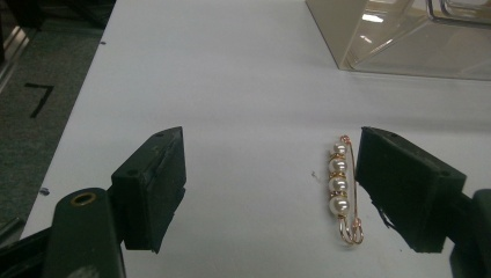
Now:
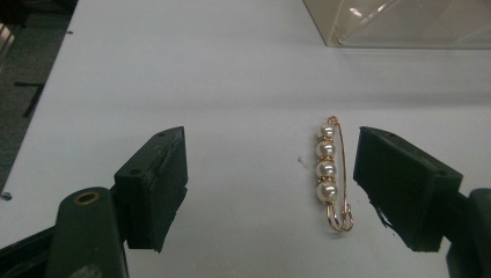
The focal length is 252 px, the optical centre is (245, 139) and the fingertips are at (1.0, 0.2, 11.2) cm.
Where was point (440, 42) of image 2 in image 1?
[445, 71]
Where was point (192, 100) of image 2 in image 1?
[214, 112]
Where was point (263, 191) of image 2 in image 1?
[278, 202]
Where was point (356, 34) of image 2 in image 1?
[367, 60]
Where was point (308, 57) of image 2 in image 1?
[321, 78]
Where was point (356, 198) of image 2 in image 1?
[365, 214]
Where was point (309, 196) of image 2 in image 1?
[322, 209]
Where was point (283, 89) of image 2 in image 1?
[297, 107]
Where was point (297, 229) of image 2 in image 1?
[310, 240]
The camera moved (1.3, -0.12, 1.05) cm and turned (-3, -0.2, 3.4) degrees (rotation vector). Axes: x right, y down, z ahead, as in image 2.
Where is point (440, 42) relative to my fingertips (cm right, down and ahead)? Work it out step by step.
Same point in image 1: (445, 71)
Lens distortion: small
Corrected for the turn = (445, 71) rotated by (3, 0.2, -3.4) degrees = (445, 44)
Disparity in x = 445 - 440 = 5 px, too small to triangulate
Depth by eye ≈ 24.5 cm
Right of the camera ≈ 19.2 cm
Down from the camera ≈ -9.5 cm
Offset = (right, down, depth) - fingertips = (19.2, -9.5, 24.5) - (1.0, 0.2, 11.2) = (18.2, -9.7, 13.3) cm
If I closed now, would that point be between the fingertips? no
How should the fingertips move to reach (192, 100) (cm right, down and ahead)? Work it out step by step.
Same point in image 1: (214, 112)
Lens distortion: small
Corrected for the turn = (214, 112) rotated by (3, 0.2, -3.4) degrees = (213, 100)
Disparity in x = 213 - 192 = 21 px
Pixels from centre = 213 - 245 = -32 px
Depth = (focal length × move right - pixels from centre × move ahead) / disparity = (252 × 1.3 - (-32) × 1.05) / 21 = (327.6 - (-33.6)) / 21 = 361.2 / 21 = 17.2 cm
Right of the camera = (x - centre x) × depth / focal length = (192 - 245) × 17.2 / 252 = -3.6 cm
Down from the camera = (y - centre y) × depth / focal length = (100 - 139) × 17.2 / 252 = -2.7 cm
Offset = (right, down, depth) - fingertips = (-3.6, -2.7, 17.2) - (1.0, 0.2, 11.2) = (-4.6, -2.9, 6.0) cm
If I closed now, would that point be between the fingertips? no
